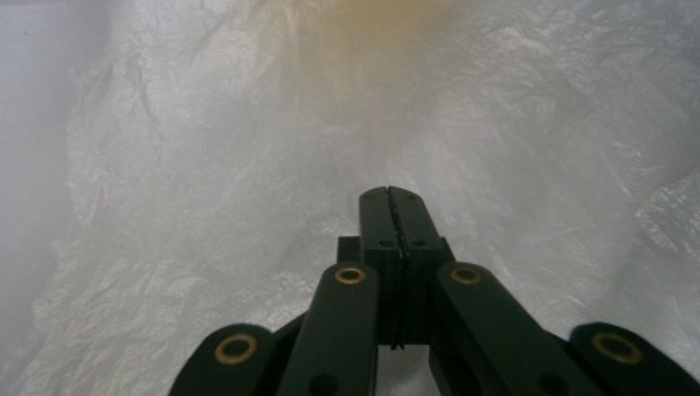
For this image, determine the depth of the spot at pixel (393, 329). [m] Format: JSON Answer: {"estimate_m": 0.080}
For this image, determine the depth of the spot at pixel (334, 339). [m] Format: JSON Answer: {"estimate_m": 0.057}
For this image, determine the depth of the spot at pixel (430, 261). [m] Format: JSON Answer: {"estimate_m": 0.079}
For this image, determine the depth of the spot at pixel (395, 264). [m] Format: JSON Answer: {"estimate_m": 0.080}
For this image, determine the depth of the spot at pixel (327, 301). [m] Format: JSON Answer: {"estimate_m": 0.067}
